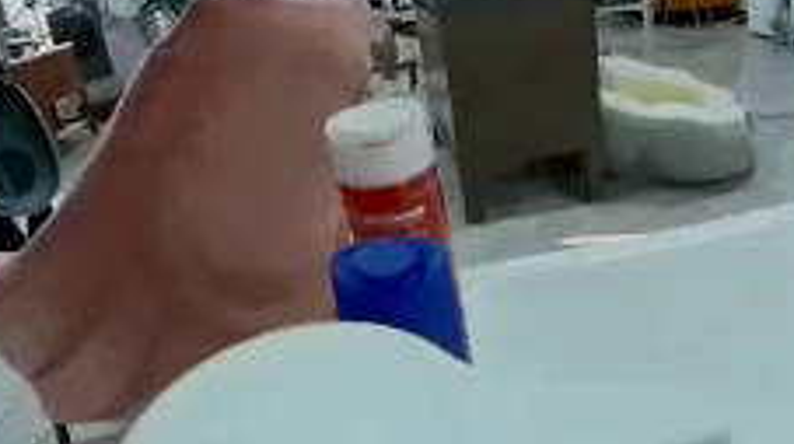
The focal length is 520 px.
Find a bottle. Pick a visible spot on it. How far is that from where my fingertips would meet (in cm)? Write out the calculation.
Where the fingertips would meet: at (356, 398), depth: about 10.7 cm
Bottle: at (383, 141), depth: about 27.4 cm
Ahead = object depth - fingertip depth = 27.4 - 10.7 = 16.7 cm
Right of the fingertips: about 0.4 cm
Down from the fingertips: about -5.8 cm
Distance = sqrt(ahead^2 + right^2 + down^2) = sqrt(16.7^2 + 0.4^2 + (-5.8)^2) = 17.7 cm
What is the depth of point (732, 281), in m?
0.380
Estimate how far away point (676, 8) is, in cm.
349.9
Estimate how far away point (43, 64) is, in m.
3.506
